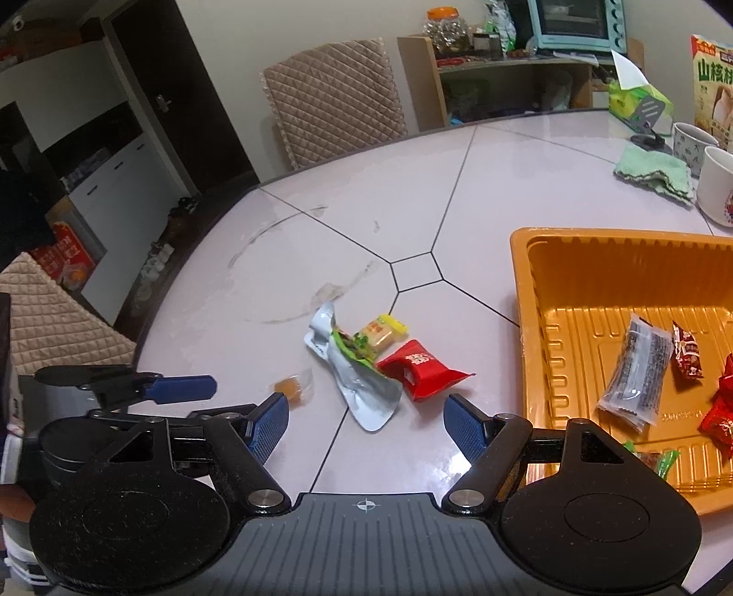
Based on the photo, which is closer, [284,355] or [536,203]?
[284,355]

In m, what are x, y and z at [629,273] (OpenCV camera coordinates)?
(0.217, -0.036, 0.220)

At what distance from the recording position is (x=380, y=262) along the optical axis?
36.4 cm

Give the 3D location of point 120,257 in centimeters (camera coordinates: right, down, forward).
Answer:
(-168.0, -40.5, 187.2)

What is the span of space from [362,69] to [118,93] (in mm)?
2479

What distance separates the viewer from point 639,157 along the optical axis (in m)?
0.343

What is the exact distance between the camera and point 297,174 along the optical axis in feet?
1.966

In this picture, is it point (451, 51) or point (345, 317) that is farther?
point (451, 51)

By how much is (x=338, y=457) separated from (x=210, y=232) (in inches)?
18.84

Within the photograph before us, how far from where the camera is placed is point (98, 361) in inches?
28.36

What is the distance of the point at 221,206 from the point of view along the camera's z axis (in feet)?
8.132

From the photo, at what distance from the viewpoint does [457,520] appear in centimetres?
5.1

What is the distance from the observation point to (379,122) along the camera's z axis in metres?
1.056

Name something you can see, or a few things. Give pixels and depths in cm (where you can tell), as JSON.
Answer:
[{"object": "candy", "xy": [292, 387], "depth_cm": 27.5}, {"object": "tissue box", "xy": [636, 98]}, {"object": "silver pouch", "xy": [362, 371], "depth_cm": 25.2}, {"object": "green cloth", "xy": [655, 172]}, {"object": "orange tray", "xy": [594, 257], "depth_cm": 22.4}]

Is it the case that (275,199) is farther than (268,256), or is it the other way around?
(275,199)

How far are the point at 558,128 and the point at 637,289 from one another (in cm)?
43.8

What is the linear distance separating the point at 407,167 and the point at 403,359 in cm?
37.3

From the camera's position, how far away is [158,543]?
0.126 feet
